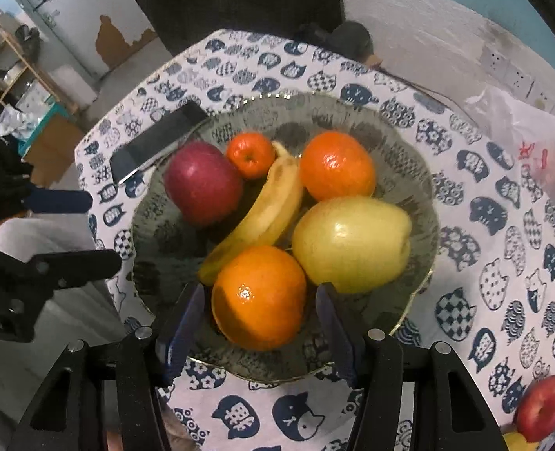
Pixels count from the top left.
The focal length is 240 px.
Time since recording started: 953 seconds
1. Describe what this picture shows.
A robot gripper reaches over a bowl of assorted fruit that sits on a white cloth with a dark printed pattern, with a dark flat object at the bowl's edge.
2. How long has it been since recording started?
It has been 953 seconds since recording started.
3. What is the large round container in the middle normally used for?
Holding food
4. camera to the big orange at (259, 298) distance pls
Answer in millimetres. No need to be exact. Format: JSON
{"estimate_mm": 124}
